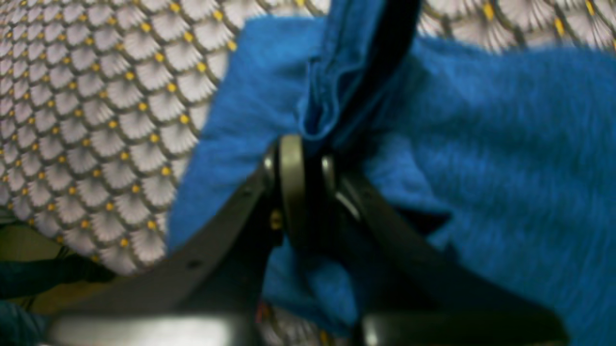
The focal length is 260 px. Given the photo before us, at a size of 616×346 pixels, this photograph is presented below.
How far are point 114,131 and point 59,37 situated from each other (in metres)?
0.11

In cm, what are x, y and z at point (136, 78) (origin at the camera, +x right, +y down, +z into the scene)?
(-13.0, -7.3, 19.9)

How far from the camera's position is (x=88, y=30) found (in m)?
0.21

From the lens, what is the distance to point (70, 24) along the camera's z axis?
22.0cm

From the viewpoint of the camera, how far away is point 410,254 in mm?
61

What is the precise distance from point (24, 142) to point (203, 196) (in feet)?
0.63

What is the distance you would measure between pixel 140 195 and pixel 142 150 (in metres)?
0.03

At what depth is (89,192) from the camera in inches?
7.77

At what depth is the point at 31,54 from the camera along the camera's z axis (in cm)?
23.0

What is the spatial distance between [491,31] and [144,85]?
0.23 m

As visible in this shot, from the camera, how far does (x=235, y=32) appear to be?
18.4 centimetres

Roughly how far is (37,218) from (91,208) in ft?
0.18

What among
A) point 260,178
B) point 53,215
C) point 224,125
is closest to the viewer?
point 260,178

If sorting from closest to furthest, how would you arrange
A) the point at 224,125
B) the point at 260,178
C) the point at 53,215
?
1. the point at 260,178
2. the point at 224,125
3. the point at 53,215

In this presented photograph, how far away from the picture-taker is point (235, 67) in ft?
0.55

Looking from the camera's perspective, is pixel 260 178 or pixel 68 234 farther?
pixel 68 234

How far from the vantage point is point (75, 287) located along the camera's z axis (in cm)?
92.8

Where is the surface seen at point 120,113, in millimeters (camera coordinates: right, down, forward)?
(-143, -46, 199)

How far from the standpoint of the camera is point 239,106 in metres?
0.17

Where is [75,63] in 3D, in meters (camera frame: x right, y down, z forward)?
(-0.191, -0.091, 0.215)

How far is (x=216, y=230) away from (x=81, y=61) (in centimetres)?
24.1

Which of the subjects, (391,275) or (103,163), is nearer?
(391,275)
